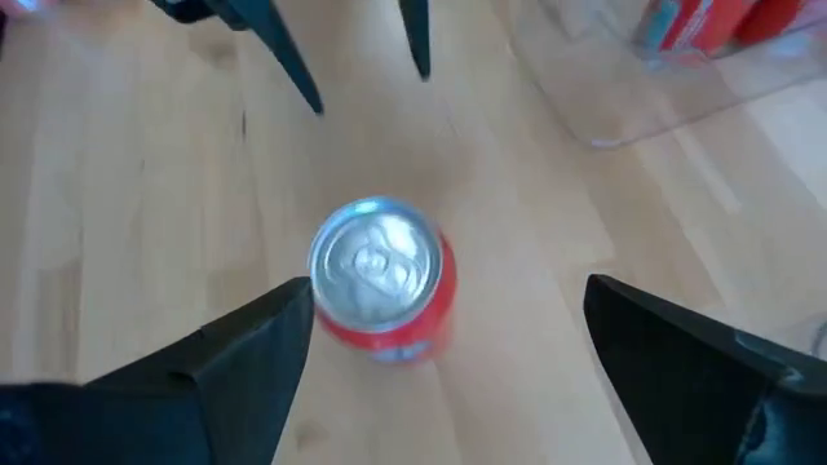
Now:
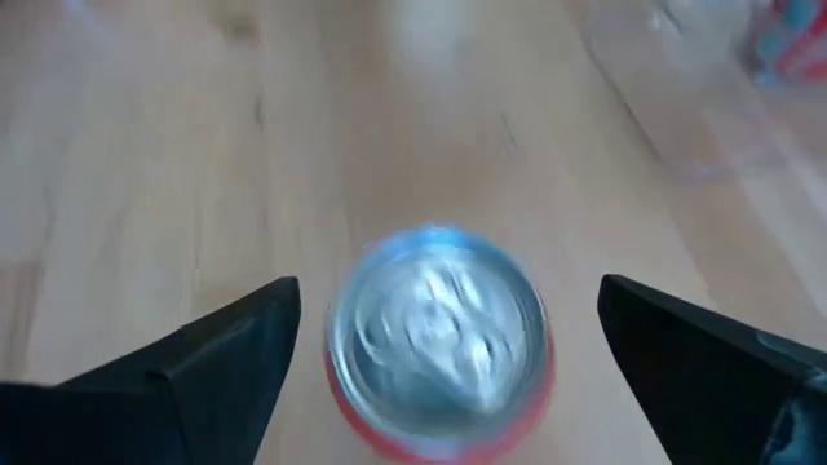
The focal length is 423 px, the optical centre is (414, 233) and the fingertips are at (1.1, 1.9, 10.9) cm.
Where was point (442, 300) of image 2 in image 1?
[376, 244]
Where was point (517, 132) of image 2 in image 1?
[458, 123]
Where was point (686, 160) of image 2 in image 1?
[595, 136]
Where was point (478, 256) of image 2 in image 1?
[400, 216]
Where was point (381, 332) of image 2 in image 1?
[339, 268]
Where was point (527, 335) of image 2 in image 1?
[431, 259]
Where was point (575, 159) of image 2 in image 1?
[506, 142]
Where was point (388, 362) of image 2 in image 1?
[343, 285]
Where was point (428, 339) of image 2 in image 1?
[368, 268]
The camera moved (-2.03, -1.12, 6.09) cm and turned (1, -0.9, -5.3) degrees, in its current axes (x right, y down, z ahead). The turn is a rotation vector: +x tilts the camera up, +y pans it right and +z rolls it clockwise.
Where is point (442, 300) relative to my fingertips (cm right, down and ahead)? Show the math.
Same point in image 1: (376, 244)
Lens distortion: small
With the camera's turn undone = (376, 244) rotated by (-1, 0.9, 5.3) degrees = (381, 248)
Shift in x = 381 - 442 = -61 px
Pixels from centre = 381 - 414 = -33 px
Depth = (focal length * move right - pixels from centre * move ahead) / shift = (423 * (-2.03) - (-33) * 6.09) / (-61) = (-858.69 - (-200.97)) / (-61) = -657.72 / (-61) = 10.8 cm
Right of the camera = (x - centre x) * depth / focal length = (442 - 414) * 10.8 / 423 = 0.7 cm
Down from the camera = (y - centre y) * depth / focal length = (300 - 233) * 10.8 / 423 = 1.7 cm
Offset = (right, down, depth) - fingertips = (0.7, 1.7, 10.8) - (1.1, 1.9, 10.9) = (-0.4, -0.2, -0.1) cm
Between the fingers? yes
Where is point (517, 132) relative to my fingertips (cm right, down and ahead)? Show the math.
Same point in image 1: (458, 123)
Lens distortion: small
With the camera's turn undone = (458, 123) rotated by (-1, 0.9, 5.3) degrees = (474, 135)
Shift in x = 474 - 517 = -43 px
Pixels from centre = 474 - 414 = 60 px
Depth = (focal length * move right - pixels from centre * move ahead) / shift = (423 * (-2.03) - 60 * 6.09) / (-43) = (-858.69 - 365.4) / (-43) = -1224.09 / (-43) = 28.5 cm
Right of the camera = (x - centre x) * depth / focal length = (517 - 414) * 28.5 / 423 = 6.9 cm
Down from the camera = (y - centre y) * depth / focal length = (132 - 233) * 28.5 / 423 = -6.8 cm
Offset = (right, down, depth) - fingertips = (6.9, -6.8, 28.5) - (1.1, 1.9, 10.9) = (5.8, -8.7, 17.6) cm
Between the fingers? no
